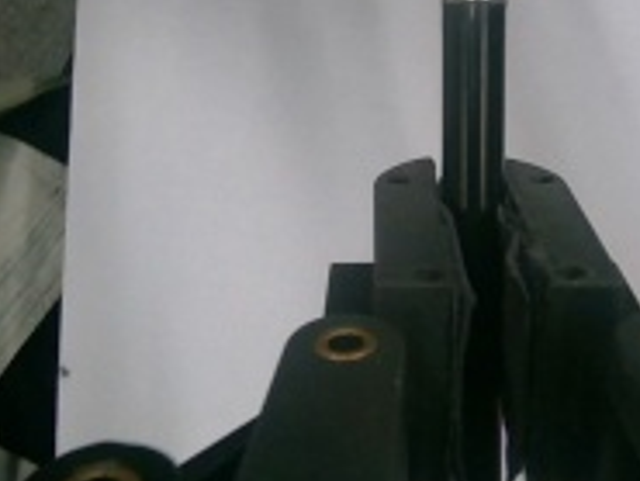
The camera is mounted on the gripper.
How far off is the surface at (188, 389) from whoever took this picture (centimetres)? 23.6 cm.
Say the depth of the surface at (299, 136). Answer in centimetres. 27.1 cm.
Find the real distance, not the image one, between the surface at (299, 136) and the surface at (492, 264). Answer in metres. 0.184 m.
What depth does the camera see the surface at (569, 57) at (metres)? 0.283 m.
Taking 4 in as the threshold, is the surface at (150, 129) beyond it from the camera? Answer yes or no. Yes.
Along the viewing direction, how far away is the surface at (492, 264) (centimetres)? 9.4 cm.
